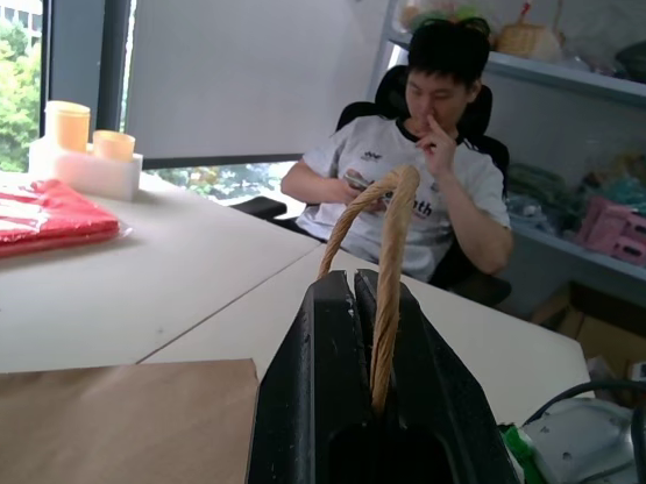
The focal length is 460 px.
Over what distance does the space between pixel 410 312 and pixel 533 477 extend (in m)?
0.251

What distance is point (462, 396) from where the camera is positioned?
0.206 ft

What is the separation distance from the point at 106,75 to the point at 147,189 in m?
0.334

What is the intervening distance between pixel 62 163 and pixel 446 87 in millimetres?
756

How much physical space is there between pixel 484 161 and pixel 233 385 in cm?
92.1

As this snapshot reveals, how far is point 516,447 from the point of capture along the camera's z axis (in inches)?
10.72

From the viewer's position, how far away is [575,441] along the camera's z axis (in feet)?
0.888

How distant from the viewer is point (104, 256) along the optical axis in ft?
1.723

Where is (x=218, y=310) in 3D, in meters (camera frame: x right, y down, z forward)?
(-0.110, 0.072, 0.479)

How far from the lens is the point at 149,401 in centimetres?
32.9

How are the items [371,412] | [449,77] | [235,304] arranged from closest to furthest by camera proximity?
[371,412] < [235,304] < [449,77]

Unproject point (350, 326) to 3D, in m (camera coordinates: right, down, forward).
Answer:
(0.004, 0.013, 0.072)

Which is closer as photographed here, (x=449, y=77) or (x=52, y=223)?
(x=52, y=223)

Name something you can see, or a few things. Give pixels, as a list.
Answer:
- person (420, 197)

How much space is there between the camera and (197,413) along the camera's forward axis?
32.9cm

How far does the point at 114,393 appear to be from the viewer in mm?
328

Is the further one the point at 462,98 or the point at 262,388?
the point at 462,98

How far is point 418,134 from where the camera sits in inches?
43.13
